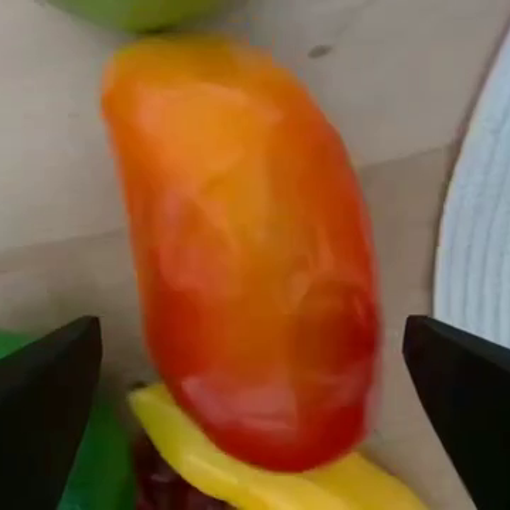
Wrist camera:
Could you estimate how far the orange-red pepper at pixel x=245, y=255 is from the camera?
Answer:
~94 mm.
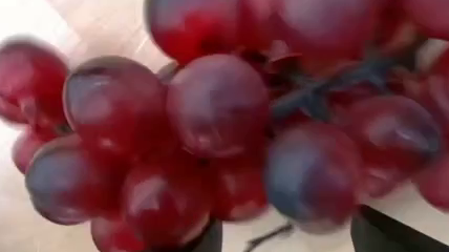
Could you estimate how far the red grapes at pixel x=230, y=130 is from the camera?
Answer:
~67 mm.
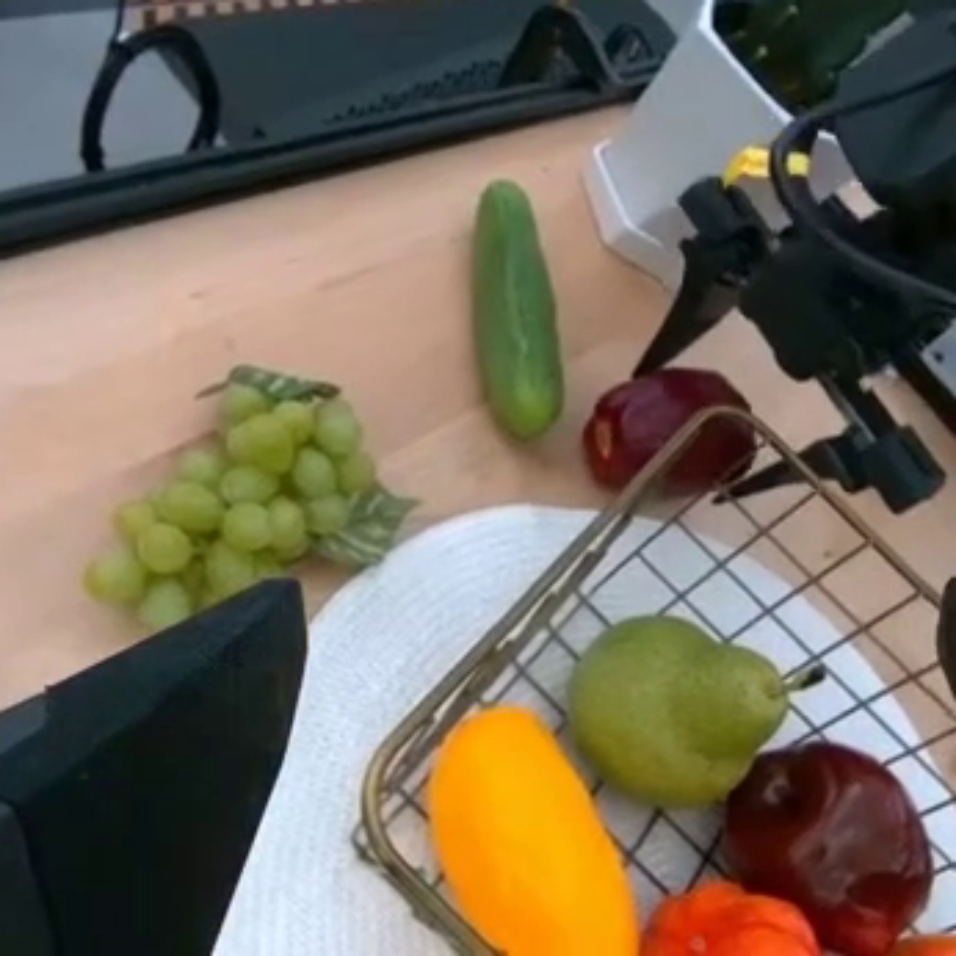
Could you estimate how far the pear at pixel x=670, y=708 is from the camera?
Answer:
~344 mm.
